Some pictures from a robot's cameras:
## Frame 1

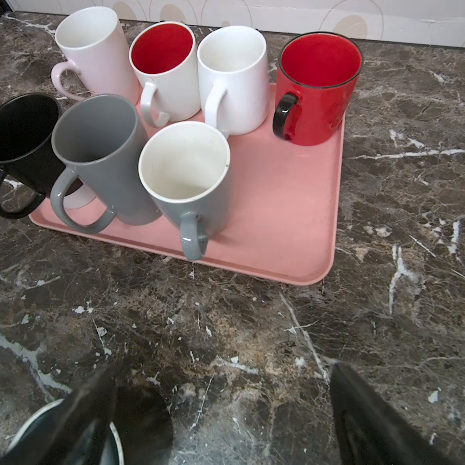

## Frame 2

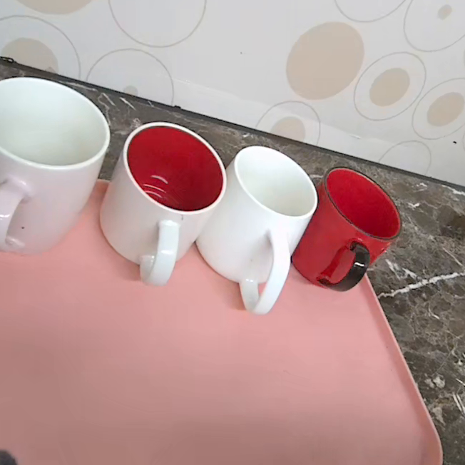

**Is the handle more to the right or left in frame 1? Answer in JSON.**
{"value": "left"}

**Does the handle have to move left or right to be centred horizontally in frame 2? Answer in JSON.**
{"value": "right"}

